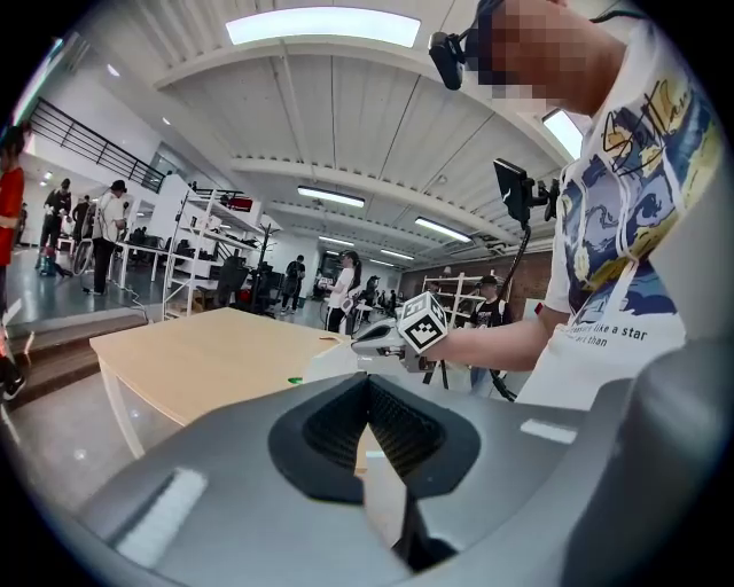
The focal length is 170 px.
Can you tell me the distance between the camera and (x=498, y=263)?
3348mm

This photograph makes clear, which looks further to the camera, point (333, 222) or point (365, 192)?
point (333, 222)

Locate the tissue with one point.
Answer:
[327, 358]

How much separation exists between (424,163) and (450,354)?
245.0 centimetres

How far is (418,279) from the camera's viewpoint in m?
5.294

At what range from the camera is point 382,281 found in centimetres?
563.1

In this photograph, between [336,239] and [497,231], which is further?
[336,239]

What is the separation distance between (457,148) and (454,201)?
1183mm

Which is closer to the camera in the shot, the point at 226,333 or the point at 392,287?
the point at 226,333

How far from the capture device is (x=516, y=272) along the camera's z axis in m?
2.855

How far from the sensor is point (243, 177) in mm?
2646

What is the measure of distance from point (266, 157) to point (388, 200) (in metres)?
2.299

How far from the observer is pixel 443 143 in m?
1.466

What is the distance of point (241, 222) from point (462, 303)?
200.04 inches

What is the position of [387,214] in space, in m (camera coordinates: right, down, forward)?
(0.493, -1.776, 3.810)

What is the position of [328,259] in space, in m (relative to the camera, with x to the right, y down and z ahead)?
(-1.250, -1.062, 5.680)

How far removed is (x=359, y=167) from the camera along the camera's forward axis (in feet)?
7.484

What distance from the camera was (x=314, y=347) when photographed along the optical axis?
0.893 meters
